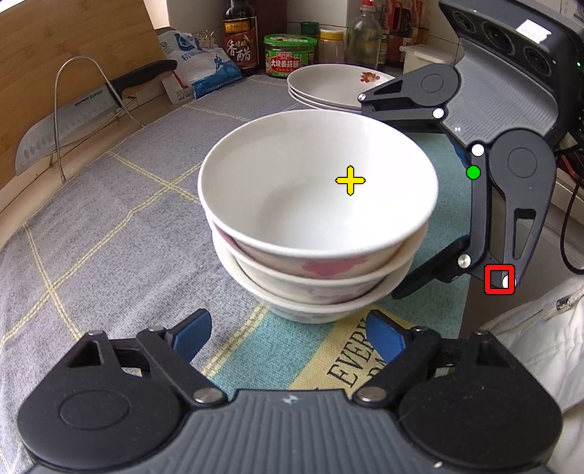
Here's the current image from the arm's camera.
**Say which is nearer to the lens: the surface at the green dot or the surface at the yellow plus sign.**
The surface at the green dot.

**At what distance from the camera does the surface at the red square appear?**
Around 108 mm.

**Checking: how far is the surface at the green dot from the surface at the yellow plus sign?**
Around 73 mm.

